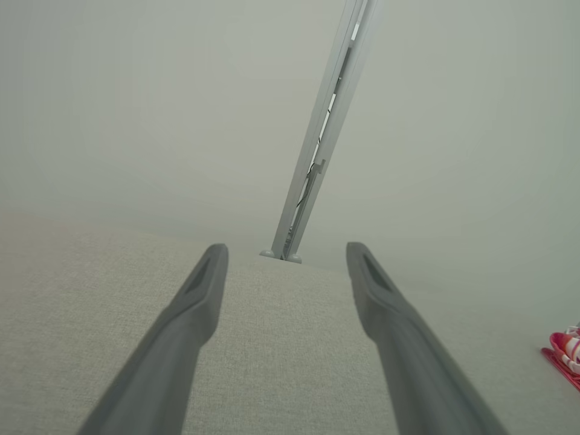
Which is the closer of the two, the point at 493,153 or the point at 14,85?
the point at 14,85

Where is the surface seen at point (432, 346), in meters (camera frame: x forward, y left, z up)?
(0.065, -0.031, -0.028)

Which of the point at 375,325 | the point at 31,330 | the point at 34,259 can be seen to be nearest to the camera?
the point at 375,325

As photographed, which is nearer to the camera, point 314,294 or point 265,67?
point 314,294

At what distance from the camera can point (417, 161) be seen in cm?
69.6

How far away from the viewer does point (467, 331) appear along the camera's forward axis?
0.43 meters

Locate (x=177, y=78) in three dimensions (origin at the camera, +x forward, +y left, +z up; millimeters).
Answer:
(591, 226, 279)

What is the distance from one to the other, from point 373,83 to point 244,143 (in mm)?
306

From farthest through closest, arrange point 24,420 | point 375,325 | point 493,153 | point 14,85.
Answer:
point 493,153, point 14,85, point 24,420, point 375,325

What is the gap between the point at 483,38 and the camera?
600 millimetres

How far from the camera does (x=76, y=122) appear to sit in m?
0.61

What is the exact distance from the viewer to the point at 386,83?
0.63m

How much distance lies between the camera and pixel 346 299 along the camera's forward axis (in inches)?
16.16

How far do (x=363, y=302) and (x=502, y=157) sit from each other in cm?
80.2

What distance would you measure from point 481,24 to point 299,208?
0.55 metres

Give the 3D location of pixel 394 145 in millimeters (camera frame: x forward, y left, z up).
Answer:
(681, -240, 165)

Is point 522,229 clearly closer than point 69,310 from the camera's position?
No

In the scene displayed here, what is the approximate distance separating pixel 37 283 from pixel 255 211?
46.5cm

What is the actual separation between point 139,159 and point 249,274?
1.383 feet

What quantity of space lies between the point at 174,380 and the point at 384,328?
50 mm

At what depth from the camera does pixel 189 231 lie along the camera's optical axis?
72.0 centimetres

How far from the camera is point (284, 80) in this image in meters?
0.61

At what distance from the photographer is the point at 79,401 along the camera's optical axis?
0.644 ft
